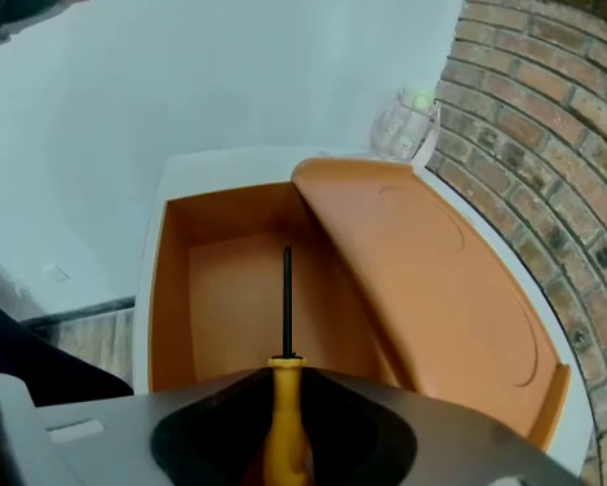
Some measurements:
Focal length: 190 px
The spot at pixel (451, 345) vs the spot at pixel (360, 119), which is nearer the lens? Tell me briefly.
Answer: Should be the spot at pixel (451, 345).
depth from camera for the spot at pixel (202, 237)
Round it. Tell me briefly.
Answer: Roughly 0.17 metres.
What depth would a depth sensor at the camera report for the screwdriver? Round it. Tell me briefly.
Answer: 0.08 metres, roughly.
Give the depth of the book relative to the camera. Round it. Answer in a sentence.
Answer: This image doesn't seem to have a book in it.
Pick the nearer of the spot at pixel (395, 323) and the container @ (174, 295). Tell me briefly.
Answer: The spot at pixel (395, 323), it seems.
